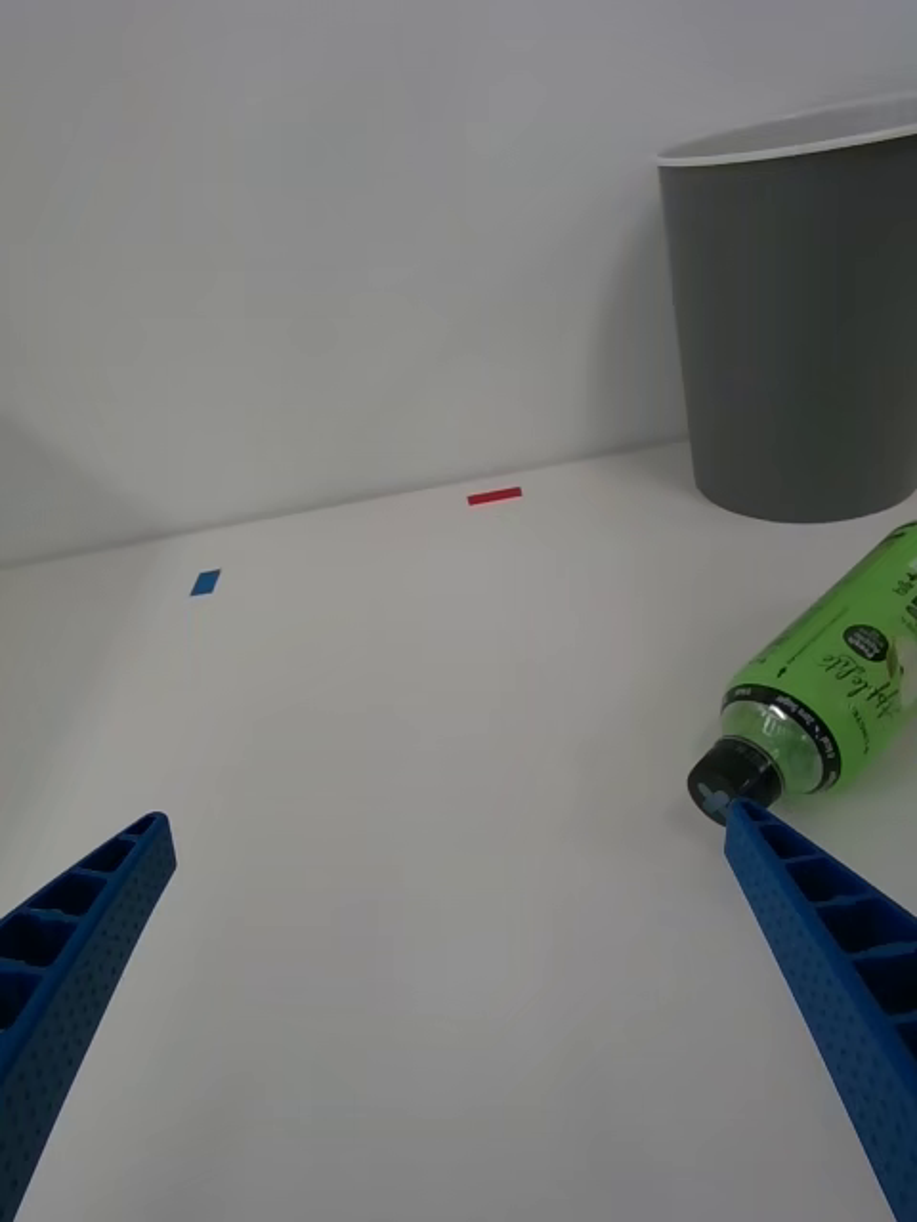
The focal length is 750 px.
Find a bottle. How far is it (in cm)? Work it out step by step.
Position in the image: (839, 671)
Opposite edges: (780, 635), (883, 748)
Apparent size = sqrt((883 - 780)**2 + (748 - 635)**2) = 153 px
Physical size ~ 6.1 cm
Depth = focal length * physical size / apparent size = 750 * 6.1 / 153 = 29.9 cm
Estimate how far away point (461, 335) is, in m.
0.603
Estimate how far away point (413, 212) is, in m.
0.552
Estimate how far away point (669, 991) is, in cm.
26.8
